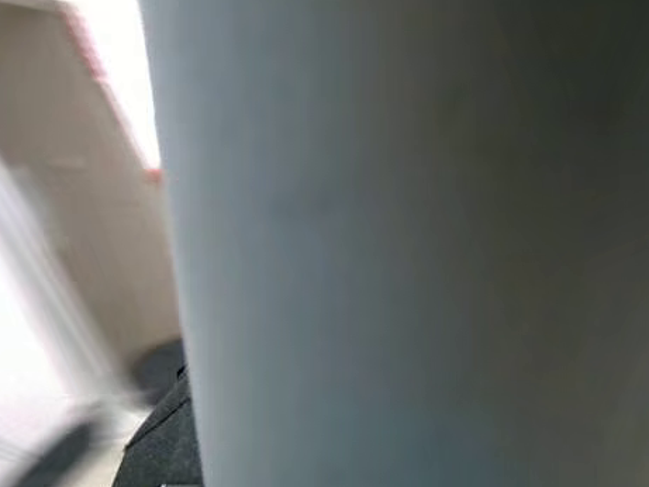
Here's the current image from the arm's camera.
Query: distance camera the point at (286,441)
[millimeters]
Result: 53
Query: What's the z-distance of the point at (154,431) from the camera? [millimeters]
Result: 70
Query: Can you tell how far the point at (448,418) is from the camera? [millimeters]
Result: 47
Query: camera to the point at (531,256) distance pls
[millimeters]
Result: 42
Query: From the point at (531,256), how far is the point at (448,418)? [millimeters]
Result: 15
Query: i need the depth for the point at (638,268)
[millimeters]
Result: 43
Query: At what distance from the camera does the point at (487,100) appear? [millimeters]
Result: 38
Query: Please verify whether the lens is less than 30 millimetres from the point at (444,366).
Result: nope
